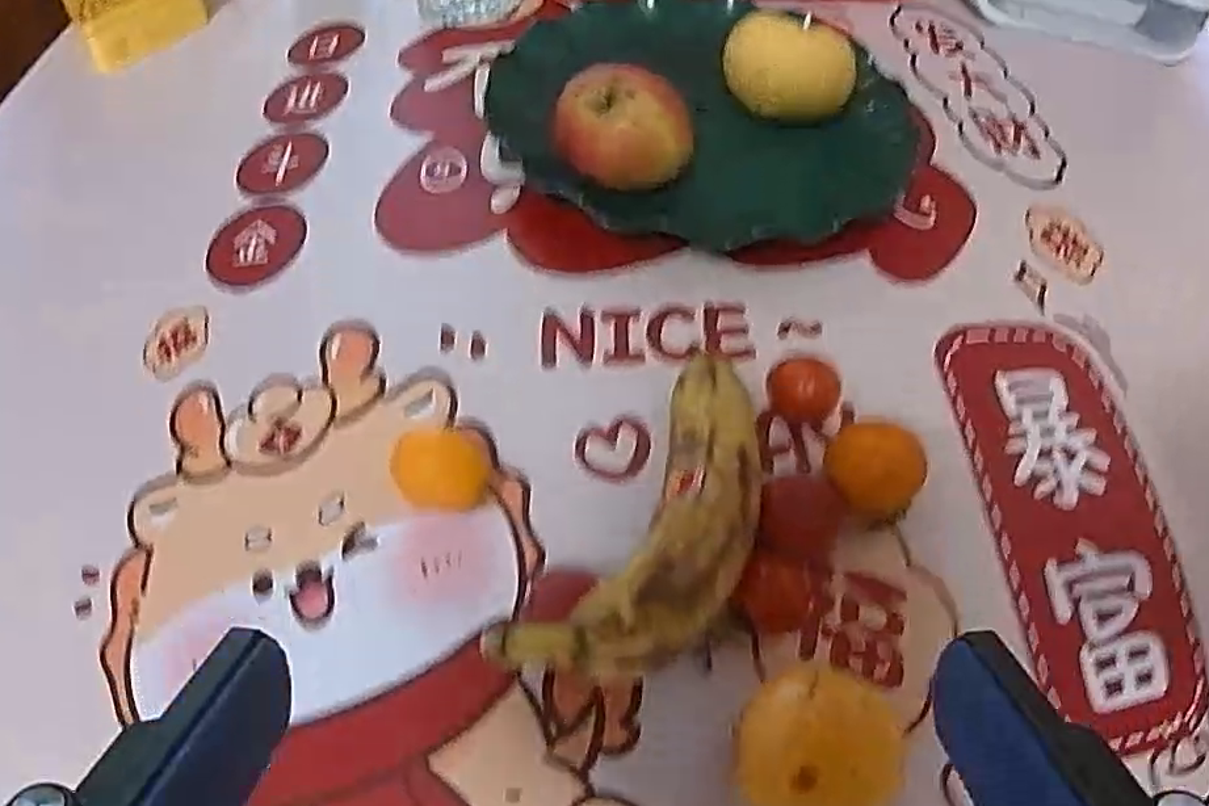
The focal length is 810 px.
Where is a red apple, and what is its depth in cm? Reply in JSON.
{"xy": [624, 126], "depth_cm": 34.6}
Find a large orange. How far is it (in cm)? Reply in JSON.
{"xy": [821, 750], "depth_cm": 20.4}
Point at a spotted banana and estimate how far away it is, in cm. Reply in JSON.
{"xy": [674, 530], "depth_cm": 24.7}
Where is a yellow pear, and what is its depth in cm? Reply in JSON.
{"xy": [792, 64], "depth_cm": 38.4}
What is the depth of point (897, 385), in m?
0.334
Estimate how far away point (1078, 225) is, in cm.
40.1
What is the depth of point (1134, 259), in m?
0.388
